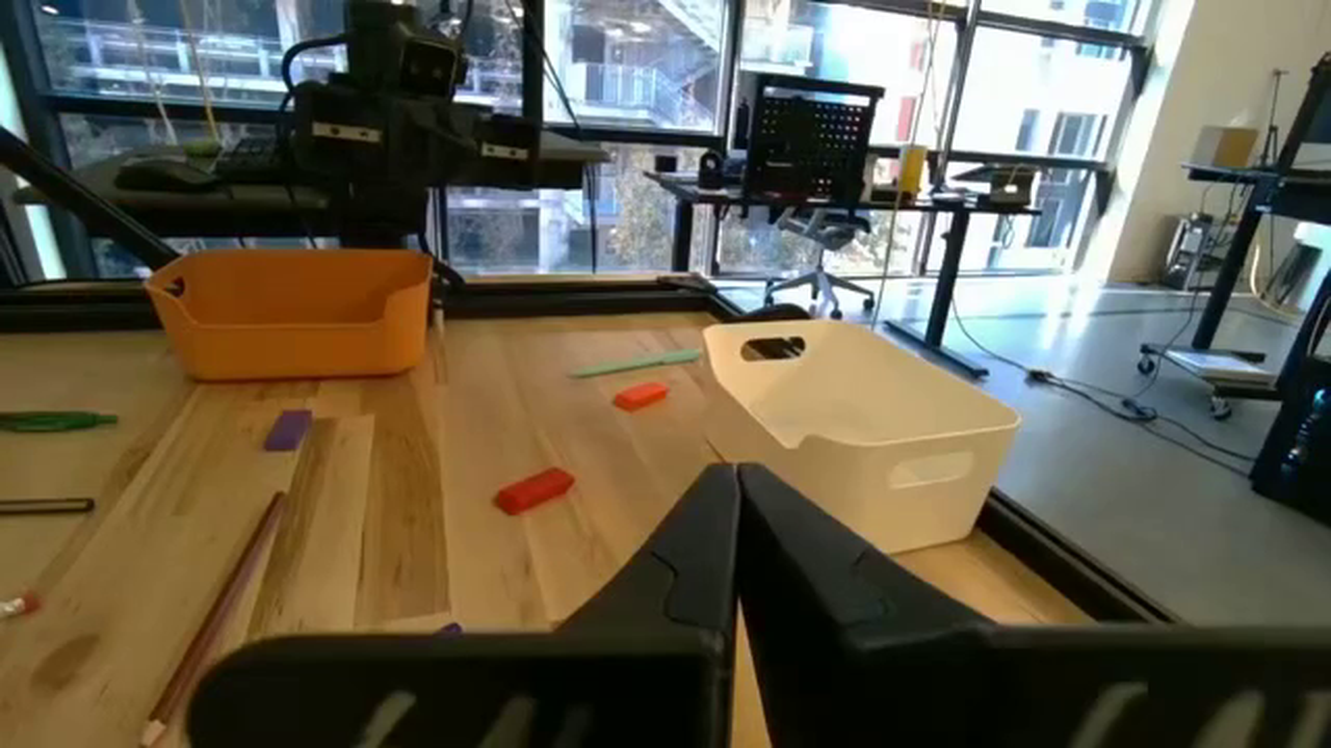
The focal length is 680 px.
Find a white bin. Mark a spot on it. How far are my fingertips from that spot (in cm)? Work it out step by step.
Where the fingertips would meet: at (742, 490), depth ~ 10.9 cm
White bin: at (907, 481), depth ~ 36.6 cm
Forward = object depth - fingertip depth = 36.6 - 10.9 = 25.7 cm
Right of the fingertips ~ 11.5 cm
Down from the fingertips ~ 3.9 cm
Total distance = sqrt(forward**2 + right**2 + down**2) = sqrt(25.7**2 + 11.5**2 + 3.9**2) = 28.4 cm
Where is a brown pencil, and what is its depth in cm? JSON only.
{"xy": [211, 626], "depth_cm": 30.0}
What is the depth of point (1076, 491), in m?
2.20
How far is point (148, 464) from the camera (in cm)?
41.7
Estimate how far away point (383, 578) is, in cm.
34.0
